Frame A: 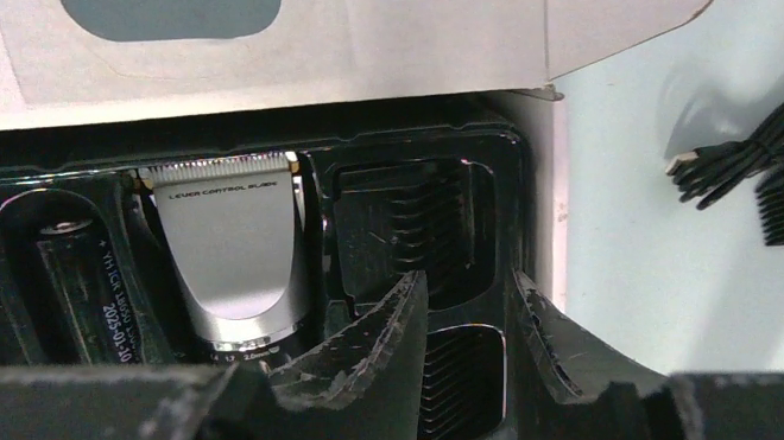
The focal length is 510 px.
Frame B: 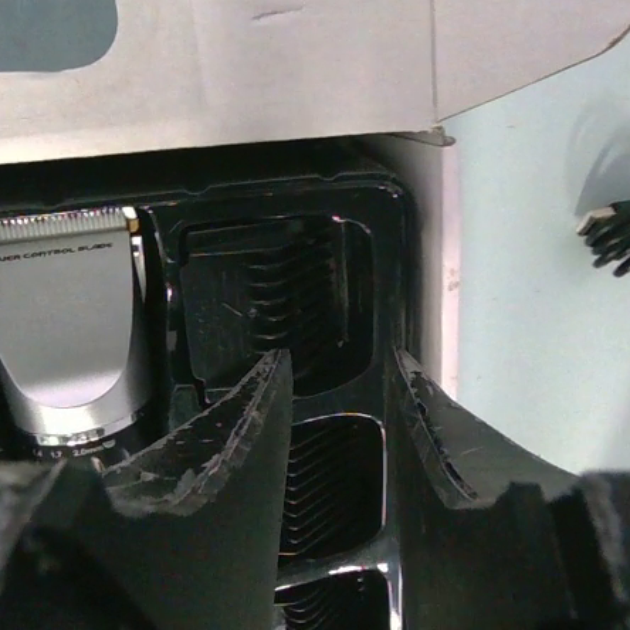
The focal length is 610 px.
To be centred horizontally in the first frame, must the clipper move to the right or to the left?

Right.

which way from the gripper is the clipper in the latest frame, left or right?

Left.

